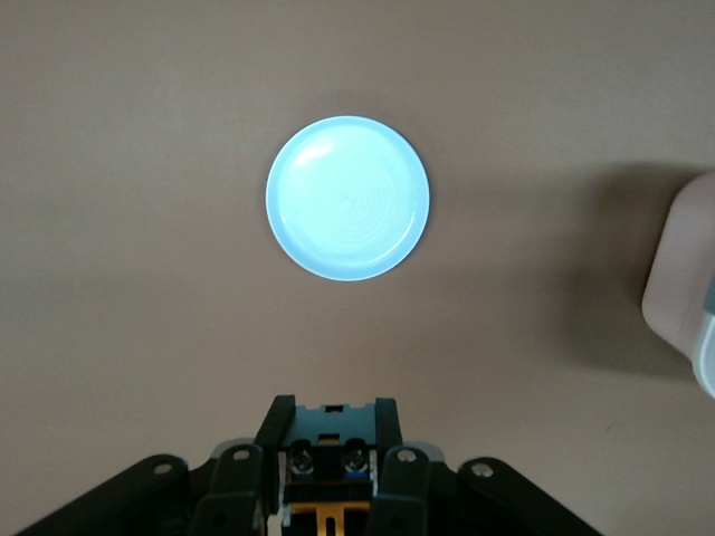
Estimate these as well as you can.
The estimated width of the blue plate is 187 millimetres.
